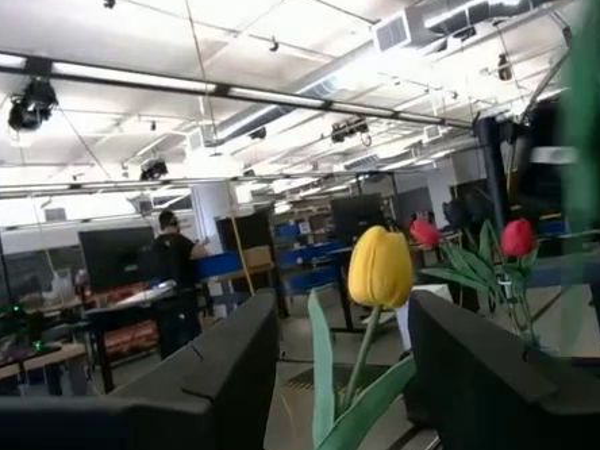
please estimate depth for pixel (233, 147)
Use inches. 221.2
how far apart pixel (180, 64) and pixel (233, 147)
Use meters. 1.861
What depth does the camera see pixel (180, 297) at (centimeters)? 324.0
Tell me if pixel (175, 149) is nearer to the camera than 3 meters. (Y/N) N
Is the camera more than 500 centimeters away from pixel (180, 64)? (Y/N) N
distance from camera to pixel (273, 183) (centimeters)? 560.0
